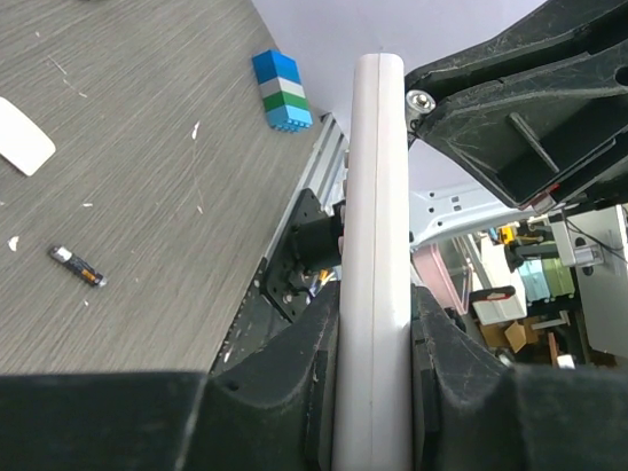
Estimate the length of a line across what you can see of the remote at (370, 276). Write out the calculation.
Physical size ~ 1.6 cm
Opposite edges: (343, 276), (409, 276)
Size in pixels = 409 - 343 = 66 px
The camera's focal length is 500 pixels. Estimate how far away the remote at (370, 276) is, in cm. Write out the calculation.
Distance = focal length * physical size / size in pixels = 500 * 1.6 / 66 = 12.1 cm
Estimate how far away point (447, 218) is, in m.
0.571
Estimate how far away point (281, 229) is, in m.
0.622
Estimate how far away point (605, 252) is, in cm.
103.3
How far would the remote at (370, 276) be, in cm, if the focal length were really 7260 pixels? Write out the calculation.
Distance = focal length * physical size / size in pixels = 7260 * 1.6 / 66 = 176.0 cm
